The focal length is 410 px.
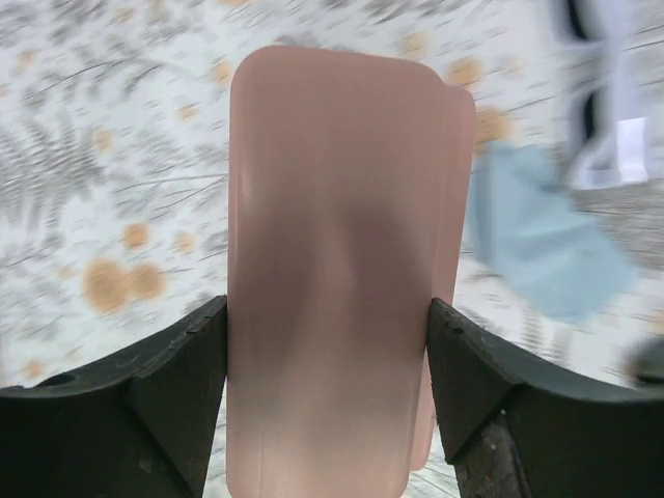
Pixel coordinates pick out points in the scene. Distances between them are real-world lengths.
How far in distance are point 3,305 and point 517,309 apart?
17.45 inches

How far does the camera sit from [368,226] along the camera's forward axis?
0.130m

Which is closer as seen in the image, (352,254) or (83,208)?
(352,254)

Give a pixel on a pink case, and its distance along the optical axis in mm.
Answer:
(332, 280), 132 mm

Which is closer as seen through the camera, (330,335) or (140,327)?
(330,335)

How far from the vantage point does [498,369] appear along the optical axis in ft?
0.268

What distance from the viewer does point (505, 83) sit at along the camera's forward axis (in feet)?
0.837

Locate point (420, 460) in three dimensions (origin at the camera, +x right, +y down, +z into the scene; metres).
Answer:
(0.036, 0.087, 0.168)

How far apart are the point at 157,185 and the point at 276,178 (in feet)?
0.773

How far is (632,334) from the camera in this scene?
10.14 inches

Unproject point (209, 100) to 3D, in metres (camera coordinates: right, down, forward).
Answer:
(-0.093, -0.114, 0.301)

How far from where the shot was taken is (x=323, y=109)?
120 mm

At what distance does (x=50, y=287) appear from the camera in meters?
0.358

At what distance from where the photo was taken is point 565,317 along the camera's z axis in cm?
26.5

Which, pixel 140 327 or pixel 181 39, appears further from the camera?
pixel 140 327

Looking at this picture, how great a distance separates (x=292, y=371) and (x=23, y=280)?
13.81 inches

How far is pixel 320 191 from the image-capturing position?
124mm

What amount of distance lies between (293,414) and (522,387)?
0.092 meters
